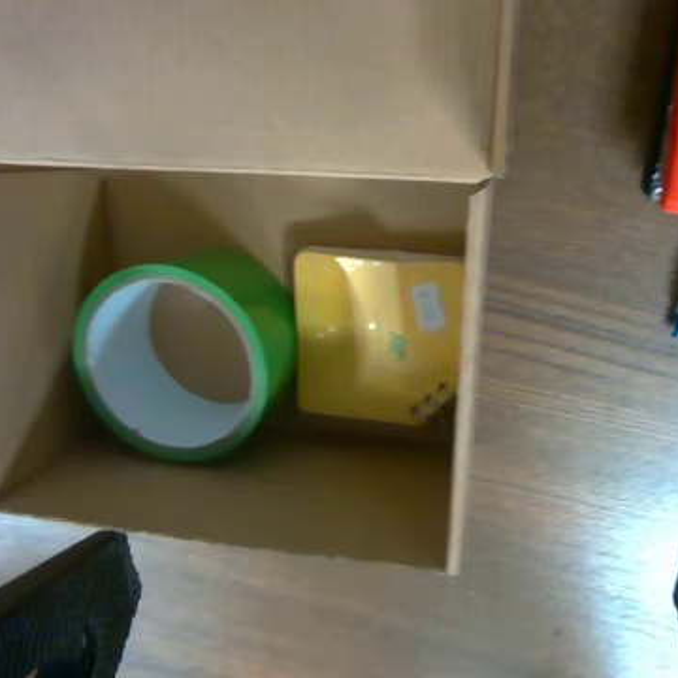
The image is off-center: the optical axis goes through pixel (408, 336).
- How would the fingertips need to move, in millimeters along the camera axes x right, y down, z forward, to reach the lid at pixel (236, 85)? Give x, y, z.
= [-50, -107, 81]
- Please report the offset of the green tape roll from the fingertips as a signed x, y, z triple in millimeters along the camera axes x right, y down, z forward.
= [-109, 8, 198]
